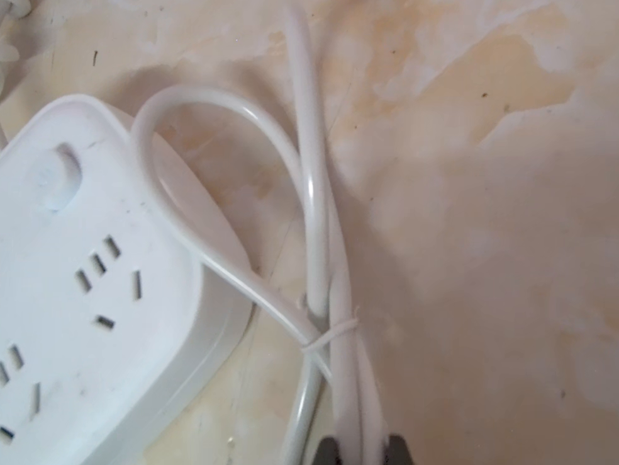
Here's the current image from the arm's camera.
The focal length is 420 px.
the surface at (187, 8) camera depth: 17.3 centimeters
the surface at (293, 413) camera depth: 12.3 centimeters
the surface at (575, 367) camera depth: 9.8 centimeters
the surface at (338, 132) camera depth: 13.6 centimeters
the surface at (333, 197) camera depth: 13.2 centimeters
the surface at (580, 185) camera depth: 10.5 centimeters
